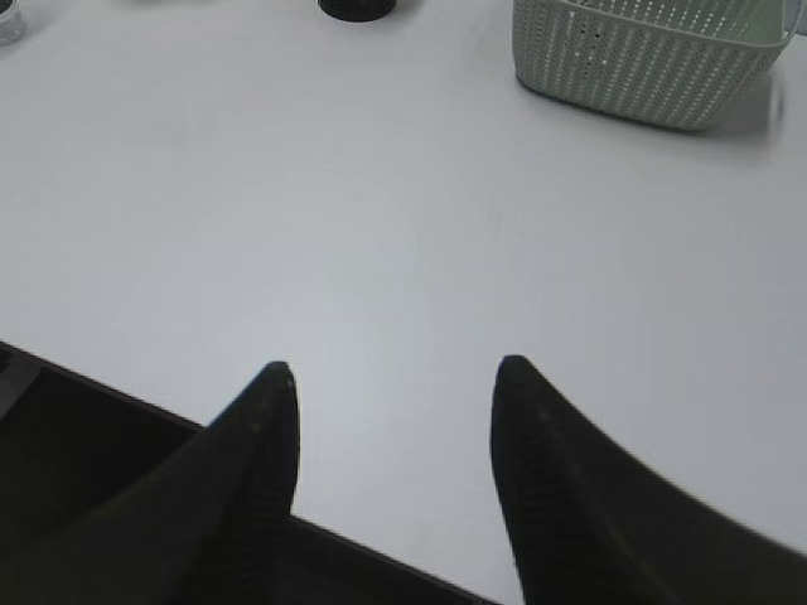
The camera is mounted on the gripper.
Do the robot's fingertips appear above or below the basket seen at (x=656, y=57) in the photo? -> Below
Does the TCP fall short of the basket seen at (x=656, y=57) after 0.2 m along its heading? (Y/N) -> Y
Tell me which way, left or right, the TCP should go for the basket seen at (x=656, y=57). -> Right!
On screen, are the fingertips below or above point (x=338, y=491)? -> Above
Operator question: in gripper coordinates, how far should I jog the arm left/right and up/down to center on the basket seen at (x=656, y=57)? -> Right 0.185 m, up 0.034 m
